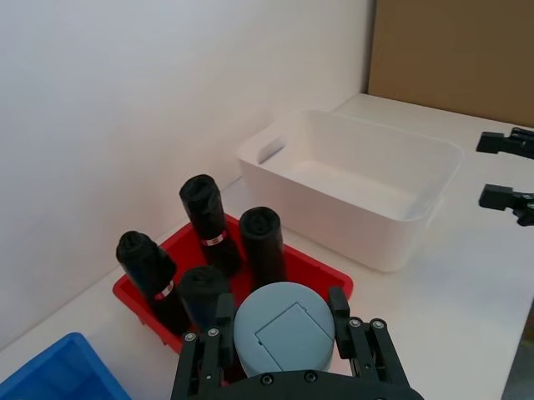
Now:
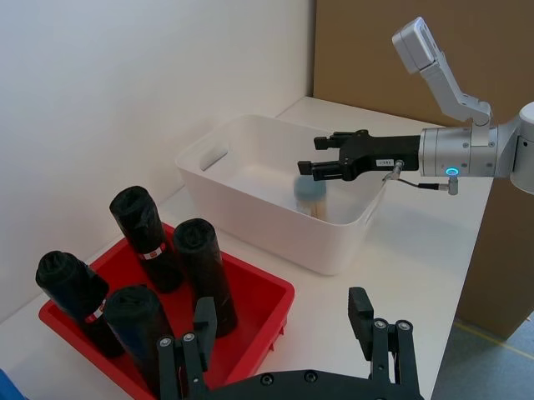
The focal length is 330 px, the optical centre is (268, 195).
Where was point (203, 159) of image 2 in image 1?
[260, 152]
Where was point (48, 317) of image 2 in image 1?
[121, 293]
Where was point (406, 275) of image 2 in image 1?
[470, 277]
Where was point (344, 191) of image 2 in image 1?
[404, 189]
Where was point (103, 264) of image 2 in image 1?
[169, 247]
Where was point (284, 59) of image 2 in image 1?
[342, 54]
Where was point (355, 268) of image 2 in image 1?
[413, 267]
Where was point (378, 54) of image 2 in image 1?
[442, 48]
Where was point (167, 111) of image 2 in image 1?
[228, 105]
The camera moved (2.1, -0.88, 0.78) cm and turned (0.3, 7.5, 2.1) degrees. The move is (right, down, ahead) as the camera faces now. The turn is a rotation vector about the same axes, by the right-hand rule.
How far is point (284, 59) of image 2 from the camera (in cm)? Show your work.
Match in image 1: (342, 54)
Lens distortion: small
With the camera's turn undone = (342, 54) rotated by (-0.3, -7.5, -2.1) degrees = (293, 57)
Shift in x = 293 − 284 = 9 px, too small to triangulate
Estimated depth ≈ 79.9 cm
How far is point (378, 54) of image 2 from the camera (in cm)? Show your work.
Match in image 1: (442, 48)
Lens distortion: small
With the camera's turn undone = (442, 48) rotated by (-0.3, -7.5, -2.1) degrees = (385, 53)
Shift in x = 385 − 378 = 7 px, too small to triangulate
Estimated depth ≈ 77.4 cm
